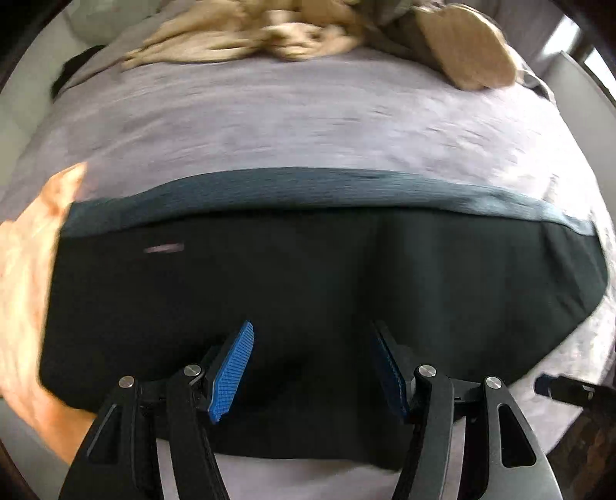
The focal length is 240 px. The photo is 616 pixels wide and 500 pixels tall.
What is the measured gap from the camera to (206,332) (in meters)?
0.130

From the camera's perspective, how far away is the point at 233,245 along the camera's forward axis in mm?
148

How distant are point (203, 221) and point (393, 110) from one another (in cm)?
21.4

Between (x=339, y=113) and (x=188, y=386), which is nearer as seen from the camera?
(x=188, y=386)

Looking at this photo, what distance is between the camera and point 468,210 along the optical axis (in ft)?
0.567

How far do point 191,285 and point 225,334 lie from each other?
0.124ft

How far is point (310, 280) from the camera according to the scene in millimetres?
147

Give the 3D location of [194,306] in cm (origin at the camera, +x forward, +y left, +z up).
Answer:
(13.4, 7.2, -2.7)

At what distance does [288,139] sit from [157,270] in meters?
0.148

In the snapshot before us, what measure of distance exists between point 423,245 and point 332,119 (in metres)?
0.140

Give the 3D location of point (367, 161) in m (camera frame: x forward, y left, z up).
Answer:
(0.184, -0.049, 0.085)

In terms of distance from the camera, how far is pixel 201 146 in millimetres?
177

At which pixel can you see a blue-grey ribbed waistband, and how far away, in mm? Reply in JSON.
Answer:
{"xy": [308, 192], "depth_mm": 149}

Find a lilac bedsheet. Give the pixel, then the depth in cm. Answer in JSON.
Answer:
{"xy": [269, 123], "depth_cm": 18.7}

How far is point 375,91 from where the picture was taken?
21.2 cm

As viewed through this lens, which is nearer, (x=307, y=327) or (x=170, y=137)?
(x=307, y=327)

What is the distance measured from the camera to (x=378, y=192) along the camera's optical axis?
0.156 m

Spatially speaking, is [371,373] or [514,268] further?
[514,268]

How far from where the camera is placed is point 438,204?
0.553 ft
